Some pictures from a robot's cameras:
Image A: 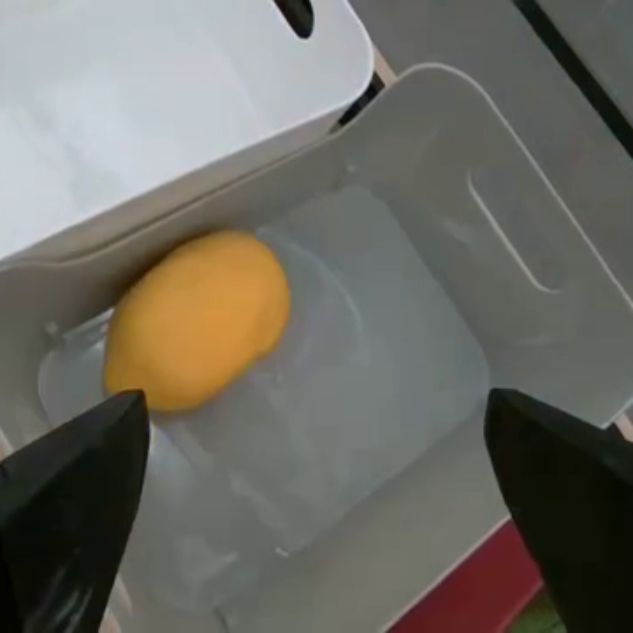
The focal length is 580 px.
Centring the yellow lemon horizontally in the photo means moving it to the right.
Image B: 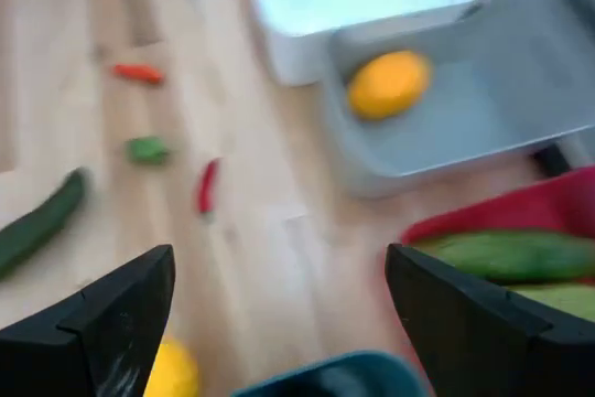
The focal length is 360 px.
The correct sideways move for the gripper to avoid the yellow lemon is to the left.
